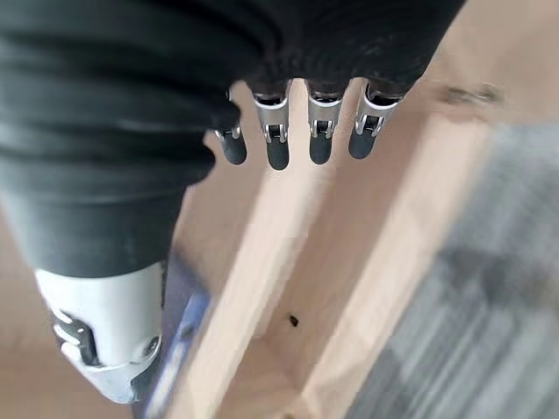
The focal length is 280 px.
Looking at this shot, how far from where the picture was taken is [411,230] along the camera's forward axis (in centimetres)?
62.7

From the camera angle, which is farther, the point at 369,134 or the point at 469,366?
the point at 469,366

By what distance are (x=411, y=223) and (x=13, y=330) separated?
0.82 meters

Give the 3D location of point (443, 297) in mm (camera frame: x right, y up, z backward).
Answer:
(351, -190, -607)

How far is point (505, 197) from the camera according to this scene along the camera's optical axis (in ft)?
1.89

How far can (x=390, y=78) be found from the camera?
0.09 m

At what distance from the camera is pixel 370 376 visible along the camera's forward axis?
0.67 metres

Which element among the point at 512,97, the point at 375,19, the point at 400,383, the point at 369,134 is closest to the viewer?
the point at 375,19

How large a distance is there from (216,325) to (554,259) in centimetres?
59.4

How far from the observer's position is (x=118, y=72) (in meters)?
0.05

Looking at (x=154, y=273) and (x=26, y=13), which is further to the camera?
(x=154, y=273)

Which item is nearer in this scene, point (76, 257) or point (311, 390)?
point (76, 257)

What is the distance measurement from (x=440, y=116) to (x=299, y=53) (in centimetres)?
67.8

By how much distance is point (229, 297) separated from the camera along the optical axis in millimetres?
412

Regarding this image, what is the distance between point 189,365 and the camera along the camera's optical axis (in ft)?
1.45

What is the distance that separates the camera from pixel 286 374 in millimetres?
749

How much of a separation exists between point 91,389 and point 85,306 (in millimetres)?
639

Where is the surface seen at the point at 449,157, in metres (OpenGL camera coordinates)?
(0.356, 0.109, -0.608)

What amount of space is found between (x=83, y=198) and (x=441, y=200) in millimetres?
664

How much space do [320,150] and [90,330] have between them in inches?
5.66

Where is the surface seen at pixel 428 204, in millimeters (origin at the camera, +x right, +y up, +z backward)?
(319, 10, -616)

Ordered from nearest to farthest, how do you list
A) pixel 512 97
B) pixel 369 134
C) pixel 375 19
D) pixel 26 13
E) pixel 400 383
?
1. pixel 26 13
2. pixel 375 19
3. pixel 369 134
4. pixel 512 97
5. pixel 400 383

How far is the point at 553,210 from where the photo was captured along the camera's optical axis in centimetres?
52.3
